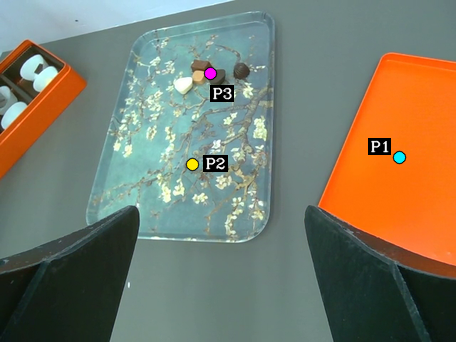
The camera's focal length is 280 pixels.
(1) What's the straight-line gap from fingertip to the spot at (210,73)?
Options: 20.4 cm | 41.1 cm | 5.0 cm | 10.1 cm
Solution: 41.1 cm
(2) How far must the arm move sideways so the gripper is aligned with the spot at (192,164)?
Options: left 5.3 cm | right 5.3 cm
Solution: left 5.3 cm
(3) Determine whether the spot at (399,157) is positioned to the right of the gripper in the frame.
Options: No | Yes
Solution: Yes
